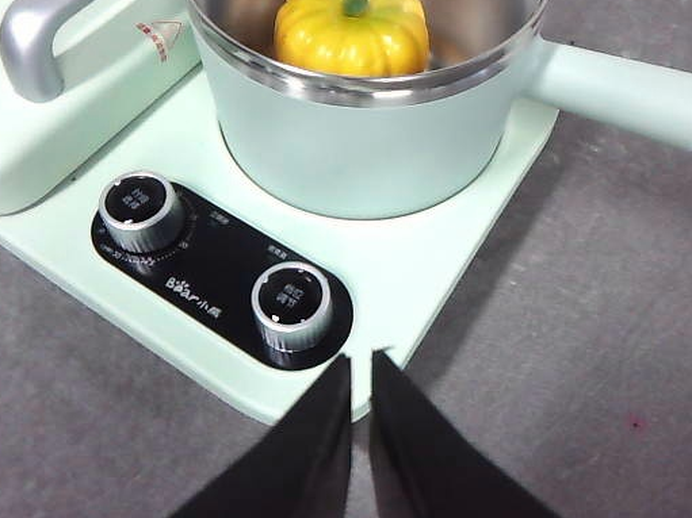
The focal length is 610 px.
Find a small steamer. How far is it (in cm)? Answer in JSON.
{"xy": [375, 134], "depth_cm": 24.1}
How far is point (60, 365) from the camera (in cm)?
31.1
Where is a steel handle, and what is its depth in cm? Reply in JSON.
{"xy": [65, 12], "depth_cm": 27.1}
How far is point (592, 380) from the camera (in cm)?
31.1
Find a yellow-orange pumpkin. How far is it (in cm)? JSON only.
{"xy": [351, 26], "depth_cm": 29.3}
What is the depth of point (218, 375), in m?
0.252
